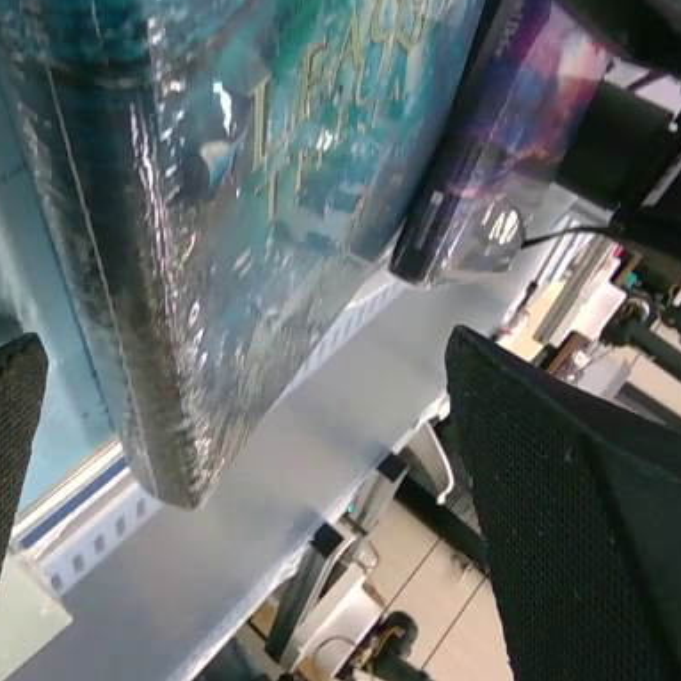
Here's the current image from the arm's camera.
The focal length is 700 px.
Q1. fingers to the teal book at (230, 15) how far
Answer in cm. Format: JSON
A1. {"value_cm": 7.5}

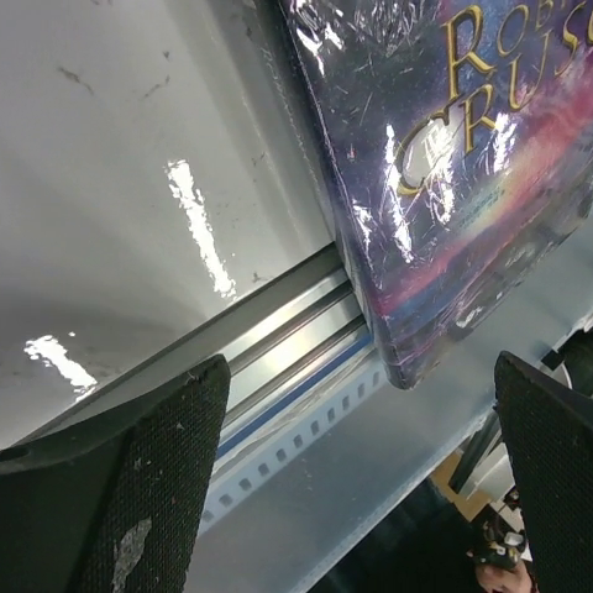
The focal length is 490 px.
Q2. fingers to the blue-purple galaxy book how far
Answer in cm. Format: JSON
A2. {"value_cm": 7.7}

